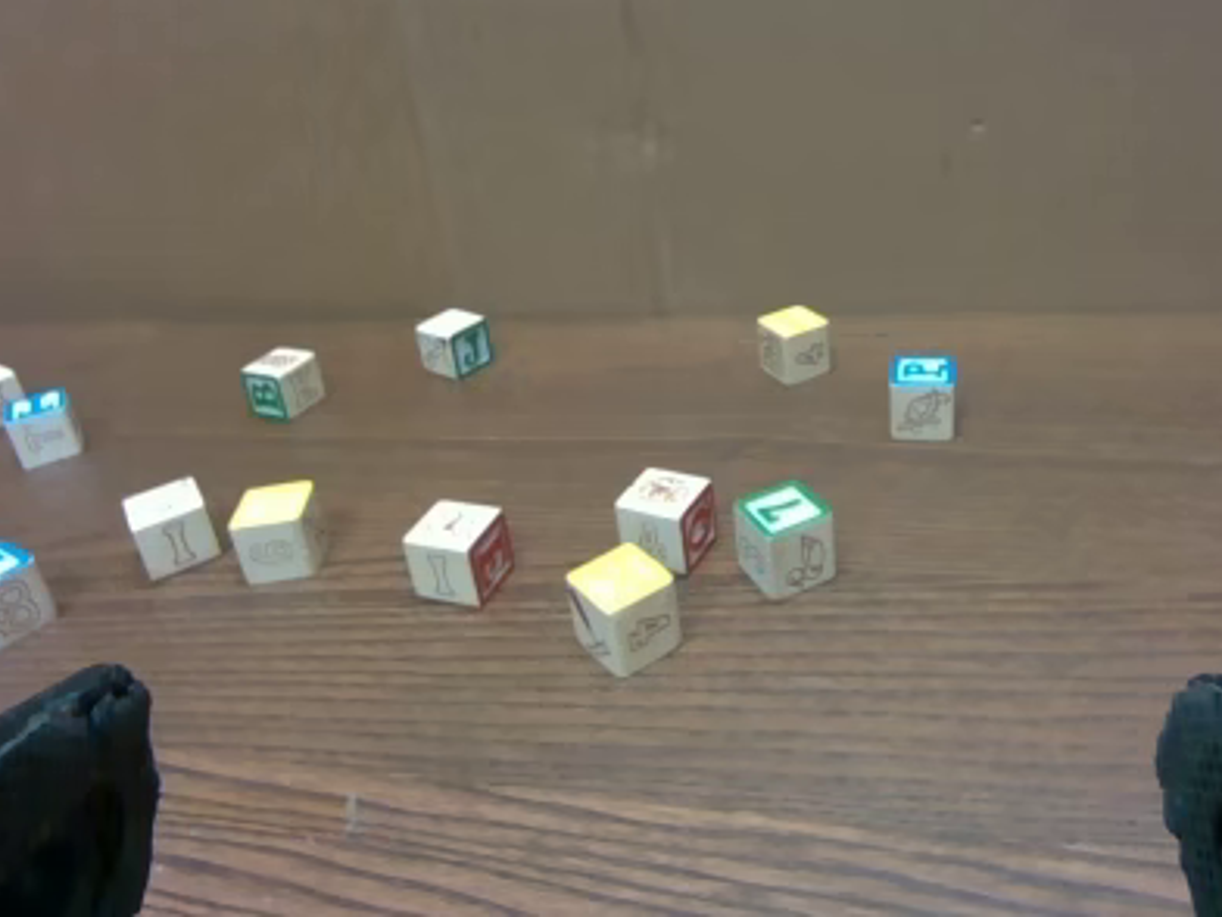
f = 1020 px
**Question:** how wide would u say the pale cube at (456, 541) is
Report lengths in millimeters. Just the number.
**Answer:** 45

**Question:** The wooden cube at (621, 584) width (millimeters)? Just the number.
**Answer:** 41

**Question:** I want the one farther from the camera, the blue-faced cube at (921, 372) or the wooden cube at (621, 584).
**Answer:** blue-faced cube

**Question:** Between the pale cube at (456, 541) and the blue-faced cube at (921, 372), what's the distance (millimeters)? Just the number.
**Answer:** 227

